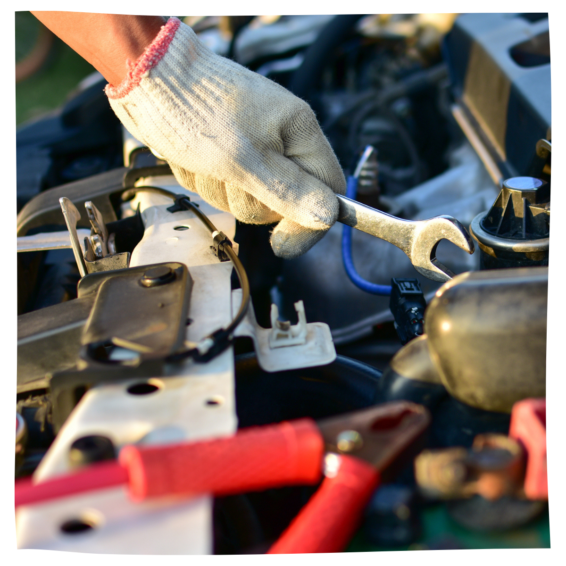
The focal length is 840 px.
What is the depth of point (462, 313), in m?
0.42
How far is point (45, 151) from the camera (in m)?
0.87
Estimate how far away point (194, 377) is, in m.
0.45
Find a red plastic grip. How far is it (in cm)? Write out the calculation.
Position in the image: (227, 461)
Edge pixels: (129, 475), (322, 449)
Apparent span = √((322 − 129)² + (475 − 449)²) = 195 px
Real span ≈ 9.1 cm
Depth = focal length × real span ÷ apparent span = 840 × 9.1 ÷ 195 = 39.2 cm
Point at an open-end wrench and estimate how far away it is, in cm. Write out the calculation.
Position in the image: (409, 235)
Edge pixels: (339, 208), (472, 252)
Apparent span = √((472 − 339)² + (252 − 208)²) = 140 px
Real span ≈ 9.9 cm
Depth = focal length × real span ÷ apparent span = 840 × 9.9 ÷ 140 = 59.4 cm
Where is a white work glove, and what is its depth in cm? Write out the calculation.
Position in the image: (233, 138)
Edge pixels: (139, 58), (333, 223)
Apparent span = √((333 − 139)² + (223 − 58)²) = 255 px
Real span ≈ 17.4 cm
Depth = focal length × real span ÷ apparent span = 840 × 17.4 ÷ 255 = 57.3 cm
